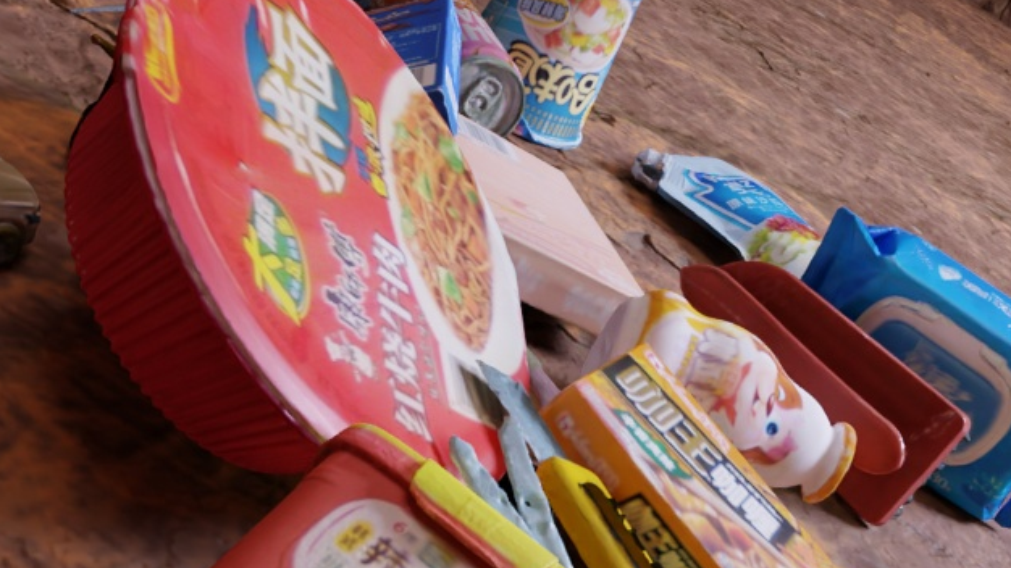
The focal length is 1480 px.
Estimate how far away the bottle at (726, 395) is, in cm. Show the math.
Edges: (610, 316), (852, 465)
Real size across the view ≈ 11.4 cm
Size in pixels = √((852 − 610)² + (465 − 316)²) = 284 px
Depth = focal length × real size ÷ size in pixels = 1480 × 11.4 ÷ 284 = 59.4 cm
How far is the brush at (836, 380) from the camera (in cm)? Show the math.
Edges: (685, 267), (921, 487)
Real size across the view ≈ 14.8 cm
Size in pixels = √((921 − 685)² + (487 − 267)²) = 323 px
Depth = focal length × real size ÷ size in pixels = 1480 × 14.8 ÷ 323 = 67.8 cm
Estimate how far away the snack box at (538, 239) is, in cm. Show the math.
Edges: (462, 118), (602, 326)
Real size across the view ≈ 11.7 cm
Size in pixels = √((602 − 462)² + (326 − 118)²) = 251 px
Depth = focal length × real size ÷ size in pixels = 1480 × 11.7 ÷ 251 = 69.0 cm
